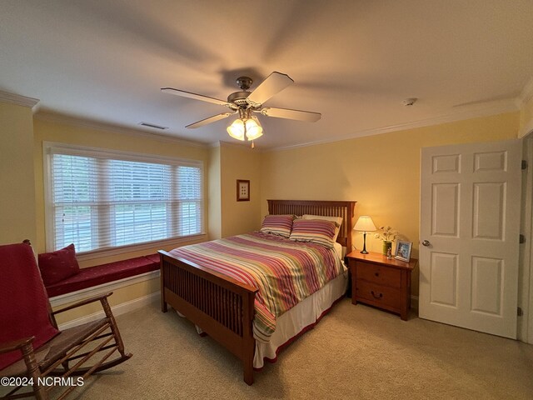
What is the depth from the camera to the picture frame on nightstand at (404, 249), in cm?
281.1
